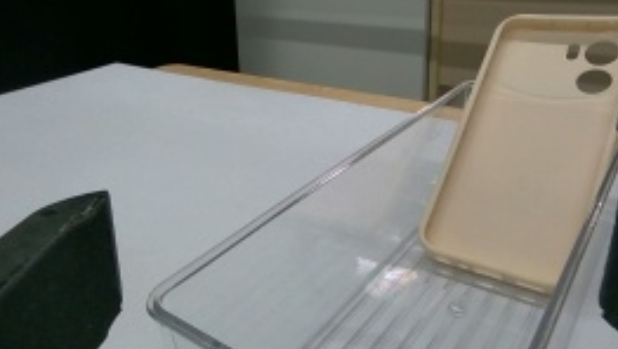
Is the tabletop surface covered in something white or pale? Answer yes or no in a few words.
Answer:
Yes, it's pale white.
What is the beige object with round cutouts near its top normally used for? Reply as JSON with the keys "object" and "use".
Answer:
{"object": "phone case", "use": "protecting a phone from scratches and drops"}
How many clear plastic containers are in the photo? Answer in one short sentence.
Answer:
There is one clear plastic container.
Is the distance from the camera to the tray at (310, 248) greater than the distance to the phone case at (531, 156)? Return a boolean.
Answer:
False
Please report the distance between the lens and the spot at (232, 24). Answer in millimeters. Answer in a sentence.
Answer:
The distance from the camera to the spot at (232, 24) comes out to 1617 mm.
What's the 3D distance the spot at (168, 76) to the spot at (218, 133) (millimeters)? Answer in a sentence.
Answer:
Going straight from the spot at (168, 76) to the spot at (218, 133) covers 235 mm.
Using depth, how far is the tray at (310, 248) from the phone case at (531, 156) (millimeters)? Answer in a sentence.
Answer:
A straight line from the tray at (310, 248) to the phone case at (531, 156) would be 141 mm long.
